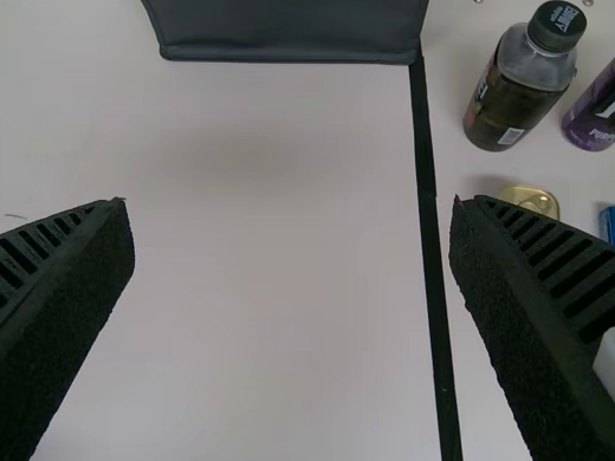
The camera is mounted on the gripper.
- Asked to hand over the right-hand one of the two as seen in the picture, which would you give, the bottle located at (530, 71) or the black strip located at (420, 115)?
- the bottle
- Someone meant to say 'the left one' of the bottle located at (530, 71) and the black strip, as the camera sees them, but said 'the right one' by mistake. Which did they intend, the black strip or the bottle located at (530, 71)?
- the black strip
